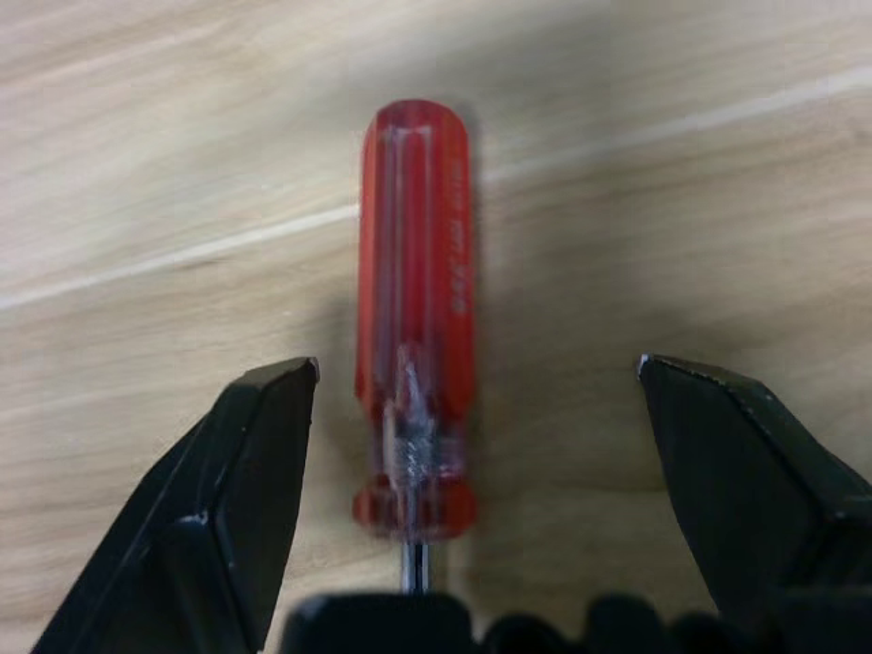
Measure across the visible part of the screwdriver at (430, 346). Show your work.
Physical size ≈ 2.3 cm
Endpoints: (357, 346), (473, 346)
Size in the image = 473 - 357 = 116 px
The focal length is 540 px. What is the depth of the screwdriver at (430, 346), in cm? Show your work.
Distance from the camera = focal length * physical size / size in the image = 540 * 2.3 / 116 = 10.7 cm
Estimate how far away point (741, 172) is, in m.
0.113
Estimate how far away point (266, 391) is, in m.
0.078
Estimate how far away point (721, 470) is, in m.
0.075
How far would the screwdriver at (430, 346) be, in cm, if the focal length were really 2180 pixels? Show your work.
Distance from the camera = focal length * physical size / size in the image = 2180 * 2.3 / 116 = 43.2 cm
